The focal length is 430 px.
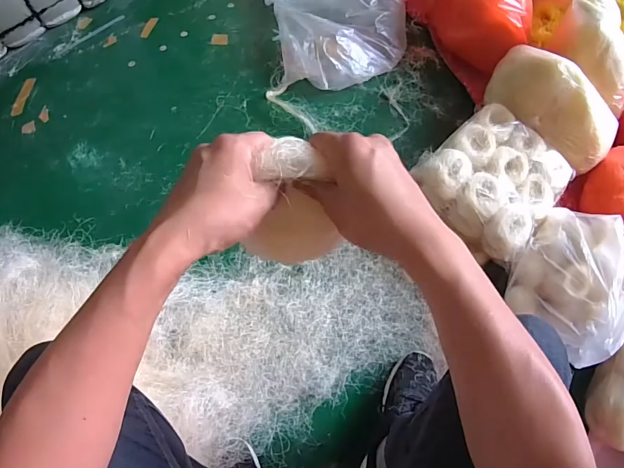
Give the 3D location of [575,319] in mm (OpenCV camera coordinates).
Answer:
(526, 152, 728)

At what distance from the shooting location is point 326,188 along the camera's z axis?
1.117 ft

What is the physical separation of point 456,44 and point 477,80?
115 mm

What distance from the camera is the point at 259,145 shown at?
341mm

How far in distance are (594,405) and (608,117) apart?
670 mm

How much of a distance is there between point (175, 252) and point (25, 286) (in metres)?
0.552

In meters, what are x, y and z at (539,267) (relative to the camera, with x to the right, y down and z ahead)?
(0.459, 0.054, 0.779)

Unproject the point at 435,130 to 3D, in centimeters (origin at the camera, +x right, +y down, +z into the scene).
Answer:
(32.1, -26.9, 106.2)

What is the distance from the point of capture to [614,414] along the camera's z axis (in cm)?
65.8

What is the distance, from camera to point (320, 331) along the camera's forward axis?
81.8 cm

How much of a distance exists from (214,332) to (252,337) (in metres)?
0.075

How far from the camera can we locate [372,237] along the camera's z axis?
0.319 m

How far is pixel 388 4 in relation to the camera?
1.089 meters

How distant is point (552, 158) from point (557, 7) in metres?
0.704

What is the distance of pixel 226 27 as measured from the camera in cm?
114.0

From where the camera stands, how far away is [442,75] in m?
1.124

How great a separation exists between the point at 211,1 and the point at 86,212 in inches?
30.57

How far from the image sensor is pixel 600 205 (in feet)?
2.803
